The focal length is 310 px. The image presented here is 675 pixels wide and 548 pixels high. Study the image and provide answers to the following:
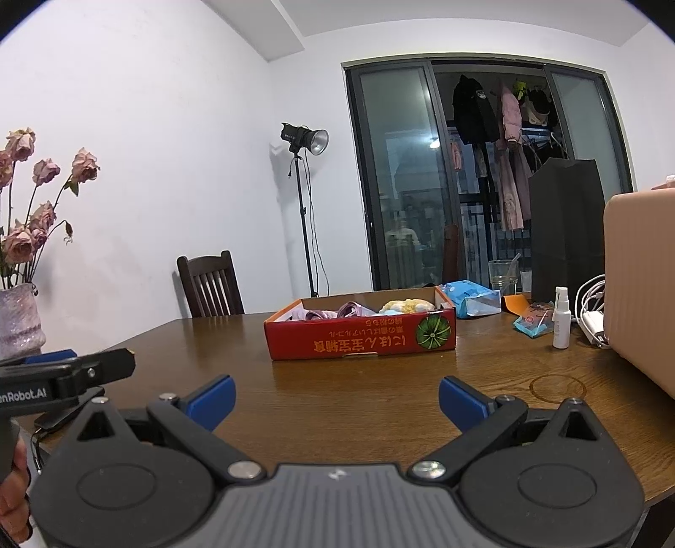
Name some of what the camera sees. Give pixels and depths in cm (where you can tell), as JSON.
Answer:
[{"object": "white spray bottle", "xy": [561, 318], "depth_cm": 39.3}, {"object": "red cardboard box", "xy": [363, 342], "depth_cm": 50.1}, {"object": "black bag", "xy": [565, 236], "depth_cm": 46.8}, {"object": "tan case", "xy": [641, 287]}]

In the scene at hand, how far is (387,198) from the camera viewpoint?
2148 mm

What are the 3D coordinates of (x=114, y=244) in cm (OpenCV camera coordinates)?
(-71.5, -19.3, 80.1)

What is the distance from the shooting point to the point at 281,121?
79.61 inches

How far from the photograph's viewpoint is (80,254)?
2.193 ft

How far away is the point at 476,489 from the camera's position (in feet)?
0.15

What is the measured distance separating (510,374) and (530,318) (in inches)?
7.74

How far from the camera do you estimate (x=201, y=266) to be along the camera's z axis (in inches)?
47.56

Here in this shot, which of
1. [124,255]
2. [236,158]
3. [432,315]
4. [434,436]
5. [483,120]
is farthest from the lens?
[483,120]

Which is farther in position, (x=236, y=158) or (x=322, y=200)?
(x=322, y=200)

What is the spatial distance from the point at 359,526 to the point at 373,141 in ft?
7.80

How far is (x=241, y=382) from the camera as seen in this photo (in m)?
0.46

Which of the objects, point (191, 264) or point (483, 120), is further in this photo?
point (483, 120)

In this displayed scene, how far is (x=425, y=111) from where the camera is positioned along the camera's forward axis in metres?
1.93

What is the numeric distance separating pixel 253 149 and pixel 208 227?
780mm

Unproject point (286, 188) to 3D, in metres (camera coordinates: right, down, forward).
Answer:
(-0.374, -0.834, 2.117)

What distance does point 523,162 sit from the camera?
2602 millimetres

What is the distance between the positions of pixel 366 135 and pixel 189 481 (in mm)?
2347
